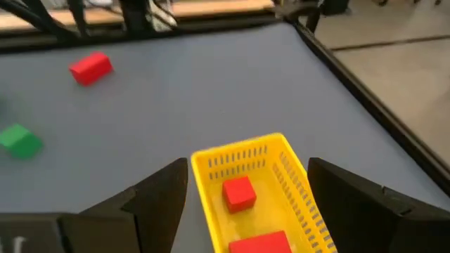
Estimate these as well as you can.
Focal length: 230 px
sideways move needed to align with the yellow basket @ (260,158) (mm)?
Just about 32 mm to the right.
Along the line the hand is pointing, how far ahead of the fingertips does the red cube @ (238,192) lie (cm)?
12 cm.
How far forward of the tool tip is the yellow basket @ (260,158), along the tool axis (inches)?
6 in in the pointing direction.
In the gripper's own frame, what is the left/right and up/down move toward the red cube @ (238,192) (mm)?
Move the gripper 3 mm to the right and 100 mm down.
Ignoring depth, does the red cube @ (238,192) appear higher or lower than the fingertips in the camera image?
In the camera image, the red cube @ (238,192) appears lower than the fingertips.
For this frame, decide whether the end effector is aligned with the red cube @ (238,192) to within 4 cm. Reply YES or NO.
NO
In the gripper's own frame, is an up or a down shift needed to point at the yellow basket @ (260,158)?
Move down.
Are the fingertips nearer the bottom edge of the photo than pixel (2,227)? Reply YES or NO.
NO.
